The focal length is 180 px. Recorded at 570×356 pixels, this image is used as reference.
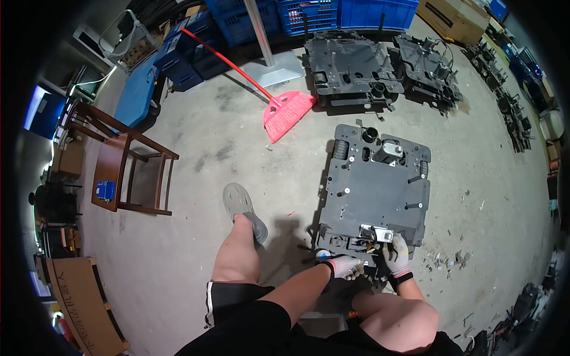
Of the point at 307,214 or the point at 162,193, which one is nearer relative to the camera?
the point at 307,214

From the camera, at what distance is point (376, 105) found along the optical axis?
0.811 metres

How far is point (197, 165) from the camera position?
87.7cm

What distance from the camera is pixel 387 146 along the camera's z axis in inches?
20.44

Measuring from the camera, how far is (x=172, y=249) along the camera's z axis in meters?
0.803

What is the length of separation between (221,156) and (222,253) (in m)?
0.582

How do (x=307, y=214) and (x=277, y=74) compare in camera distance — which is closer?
(x=307, y=214)

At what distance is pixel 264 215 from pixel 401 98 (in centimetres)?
96.5

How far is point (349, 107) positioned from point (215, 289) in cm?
91.1

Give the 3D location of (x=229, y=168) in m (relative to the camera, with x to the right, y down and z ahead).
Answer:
(-0.327, -0.105, 0.850)

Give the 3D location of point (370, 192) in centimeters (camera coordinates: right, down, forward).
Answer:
(26.6, 0.9, 61.4)

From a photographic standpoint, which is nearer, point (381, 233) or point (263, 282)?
point (381, 233)

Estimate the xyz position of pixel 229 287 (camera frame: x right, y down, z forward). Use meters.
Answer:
(-0.130, 0.192, 0.306)

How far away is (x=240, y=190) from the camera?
0.774 meters

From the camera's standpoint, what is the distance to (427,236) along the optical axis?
0.707m

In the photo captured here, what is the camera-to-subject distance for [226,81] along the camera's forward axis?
941 millimetres

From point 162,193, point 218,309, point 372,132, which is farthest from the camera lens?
point 162,193

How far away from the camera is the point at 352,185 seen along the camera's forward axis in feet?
2.043

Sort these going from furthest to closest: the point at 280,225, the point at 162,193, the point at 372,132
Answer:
the point at 162,193 → the point at 280,225 → the point at 372,132

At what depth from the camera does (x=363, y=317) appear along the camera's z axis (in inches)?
13.62

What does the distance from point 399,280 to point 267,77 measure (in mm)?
1110

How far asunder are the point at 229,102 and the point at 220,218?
64.3cm

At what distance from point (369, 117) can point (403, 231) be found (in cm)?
57.5
